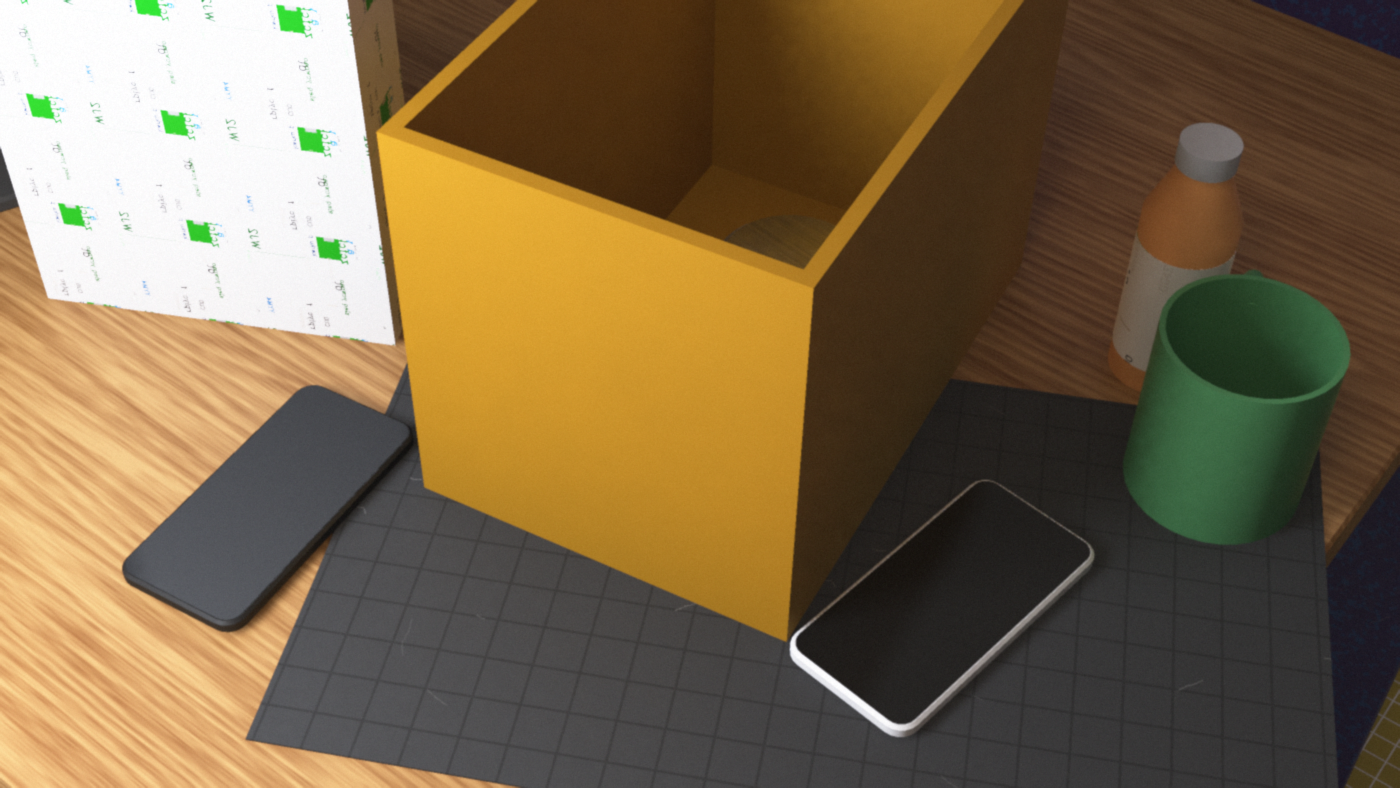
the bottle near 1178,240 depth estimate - 91.9 cm
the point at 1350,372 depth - 100.5 cm
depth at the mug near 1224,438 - 86.9 cm
